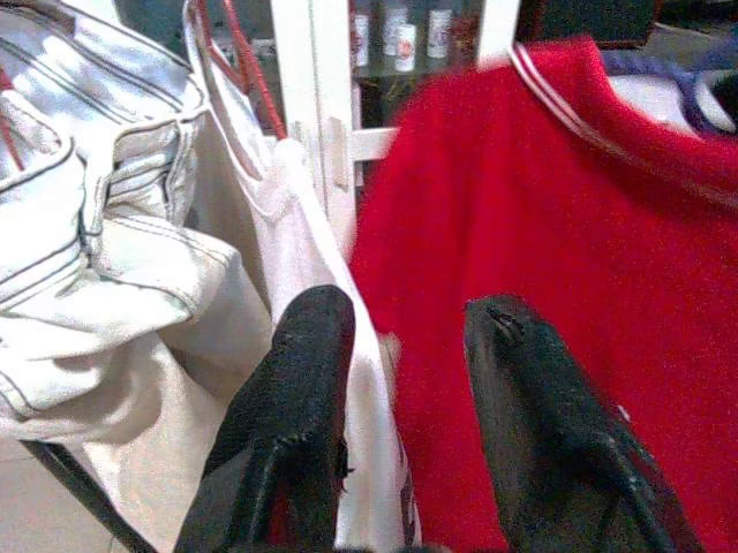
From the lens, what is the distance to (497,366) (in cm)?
8.0

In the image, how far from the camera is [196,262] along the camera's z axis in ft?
0.750

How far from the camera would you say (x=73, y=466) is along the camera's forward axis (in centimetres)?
44.7

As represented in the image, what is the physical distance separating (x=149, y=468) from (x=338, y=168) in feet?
2.244

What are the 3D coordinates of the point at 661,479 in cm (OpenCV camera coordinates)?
(3.5, 2.5, 5.7)

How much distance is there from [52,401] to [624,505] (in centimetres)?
21.4

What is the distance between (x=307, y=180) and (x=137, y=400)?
0.490 feet

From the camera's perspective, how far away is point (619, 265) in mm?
299

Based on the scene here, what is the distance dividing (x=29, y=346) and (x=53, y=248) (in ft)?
0.128

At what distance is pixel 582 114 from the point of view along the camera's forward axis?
0.284m

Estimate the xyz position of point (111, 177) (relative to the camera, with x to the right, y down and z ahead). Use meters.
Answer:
(-0.103, -0.038, 0.182)

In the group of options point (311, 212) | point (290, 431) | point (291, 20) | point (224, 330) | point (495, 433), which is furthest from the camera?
point (291, 20)

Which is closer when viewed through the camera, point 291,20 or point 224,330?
point 224,330

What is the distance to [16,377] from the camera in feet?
0.600

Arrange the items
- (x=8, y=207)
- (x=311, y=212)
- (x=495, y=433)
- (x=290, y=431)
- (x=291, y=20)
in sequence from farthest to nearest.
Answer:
(x=291, y=20) > (x=311, y=212) > (x=8, y=207) > (x=495, y=433) > (x=290, y=431)

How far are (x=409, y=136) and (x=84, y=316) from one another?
24.5 cm

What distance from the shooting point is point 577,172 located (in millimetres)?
303

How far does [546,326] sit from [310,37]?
0.789 metres

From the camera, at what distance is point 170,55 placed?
0.334 meters

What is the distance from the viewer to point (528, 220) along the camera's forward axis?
328 millimetres

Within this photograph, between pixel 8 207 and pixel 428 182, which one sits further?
pixel 428 182

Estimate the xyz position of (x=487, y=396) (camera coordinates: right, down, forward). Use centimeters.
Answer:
(2.1, 2.3, 8.8)

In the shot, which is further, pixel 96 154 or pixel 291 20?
pixel 291 20
